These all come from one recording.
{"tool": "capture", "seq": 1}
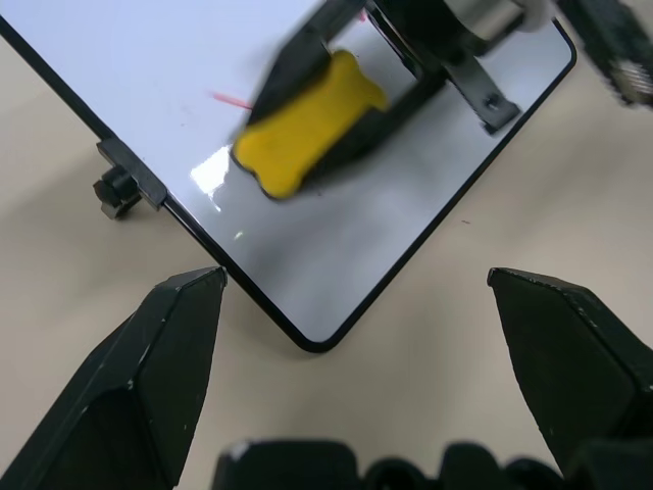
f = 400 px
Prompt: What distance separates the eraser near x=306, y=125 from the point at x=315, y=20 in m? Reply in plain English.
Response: Measured in 3D, the distance from the eraser near x=306, y=125 to the point at x=315, y=20 is 0.038 m.

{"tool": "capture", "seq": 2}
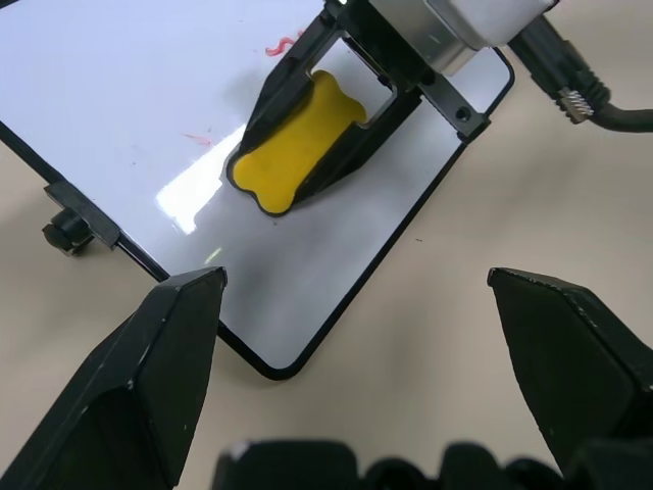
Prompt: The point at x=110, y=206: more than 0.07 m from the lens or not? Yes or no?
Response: Yes

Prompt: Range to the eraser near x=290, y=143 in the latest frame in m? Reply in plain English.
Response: The z-distance from the camera to the eraser near x=290, y=143 in the latest frame is 0.174 m.

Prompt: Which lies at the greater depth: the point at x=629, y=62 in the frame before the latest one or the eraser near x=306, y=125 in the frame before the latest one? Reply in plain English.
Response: From the camera's viewpoint, the farther of the point at x=629, y=62 in the frame before the latest one and the eraser near x=306, y=125 in the frame before the latest one is the eraser near x=306, y=125 in the frame before the latest one.

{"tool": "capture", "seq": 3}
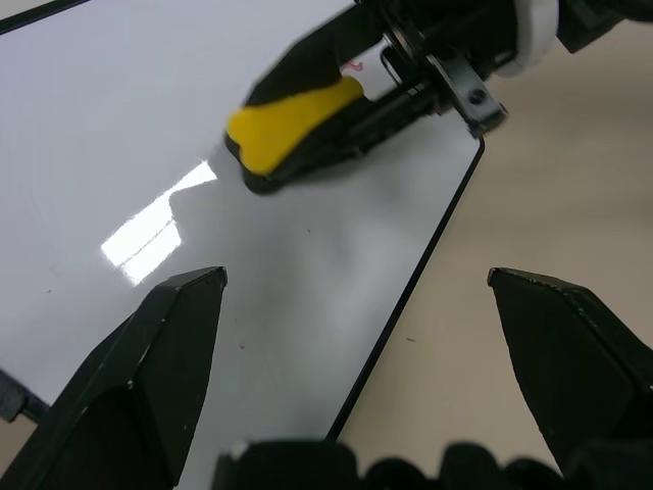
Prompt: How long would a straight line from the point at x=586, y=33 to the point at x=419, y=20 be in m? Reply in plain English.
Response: The point at x=586, y=33 and the point at x=419, y=20 sit about 0.068 m from each other.

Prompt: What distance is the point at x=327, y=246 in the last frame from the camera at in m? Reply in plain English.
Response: Along the camera's viewing axis, the point at x=327, y=246 in the last frame is 0.182 m out.

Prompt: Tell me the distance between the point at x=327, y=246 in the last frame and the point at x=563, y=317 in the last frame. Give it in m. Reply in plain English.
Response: A straight line from the point at x=327, y=246 in the last frame to the point at x=563, y=317 in the last frame would be 0.117 m long.

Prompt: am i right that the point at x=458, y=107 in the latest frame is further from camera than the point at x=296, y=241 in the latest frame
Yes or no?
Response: No

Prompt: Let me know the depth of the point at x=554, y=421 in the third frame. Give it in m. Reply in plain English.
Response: Measured from the camera, the point at x=554, y=421 in the third frame is 0.076 m away.

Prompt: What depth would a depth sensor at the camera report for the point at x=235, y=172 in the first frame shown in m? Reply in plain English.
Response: Measured from the camera, the point at x=235, y=172 in the first frame shown is 0.167 m away.

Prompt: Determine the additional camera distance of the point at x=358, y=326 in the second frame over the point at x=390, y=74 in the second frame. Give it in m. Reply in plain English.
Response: The depth gap between the point at x=390, y=74 in the second frame and the farther point at x=358, y=326 in the second frame is 0.040 m.

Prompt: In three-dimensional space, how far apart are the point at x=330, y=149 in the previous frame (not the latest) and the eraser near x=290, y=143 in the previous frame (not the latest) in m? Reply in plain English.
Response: Measured point to point, the point at x=330, y=149 in the previous frame (not the latest) and the eraser near x=290, y=143 in the previous frame (not the latest) are 0.017 m apart.

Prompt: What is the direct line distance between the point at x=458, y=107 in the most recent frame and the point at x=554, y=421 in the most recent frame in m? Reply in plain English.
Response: distance from the point at x=458, y=107 in the most recent frame to the point at x=554, y=421 in the most recent frame is roughly 0.105 m

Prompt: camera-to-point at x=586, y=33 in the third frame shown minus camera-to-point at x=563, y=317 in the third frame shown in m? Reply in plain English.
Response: The depth gap between the point at x=563, y=317 in the third frame shown and the farther point at x=586, y=33 in the third frame shown is 0.080 m.

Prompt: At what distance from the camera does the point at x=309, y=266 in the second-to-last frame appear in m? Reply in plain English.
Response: The distance between the lens and the point at x=309, y=266 in the second-to-last frame is 0.186 m.

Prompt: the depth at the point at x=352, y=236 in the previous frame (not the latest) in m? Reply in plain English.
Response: The z-distance from the camera to the point at x=352, y=236 in the previous frame (not the latest) is 0.197 m.

